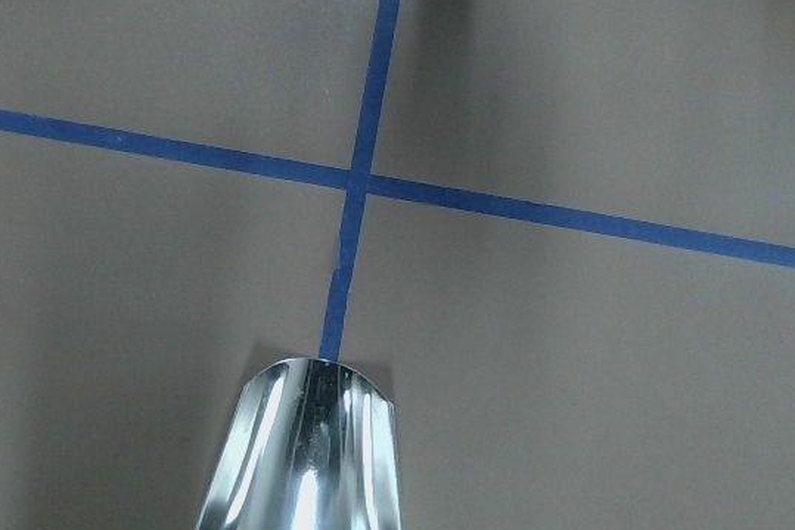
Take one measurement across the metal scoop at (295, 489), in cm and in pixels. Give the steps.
Physical size ≈ 8.7 cm
Endpoints: (210, 489), (397, 489)
Apparent size = 397 - 210 = 187 px
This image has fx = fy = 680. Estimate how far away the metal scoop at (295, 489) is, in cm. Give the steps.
Distance = focal length · physical size / apparent size = 680 · 8.7 / 187 = 31.6 cm
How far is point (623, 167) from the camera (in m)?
0.34
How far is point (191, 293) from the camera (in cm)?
33.3
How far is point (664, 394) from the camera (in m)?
0.34
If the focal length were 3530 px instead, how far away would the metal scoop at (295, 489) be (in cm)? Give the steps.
Distance = focal length · physical size / apparent size = 3530 · 8.7 / 187 = 164.2 cm
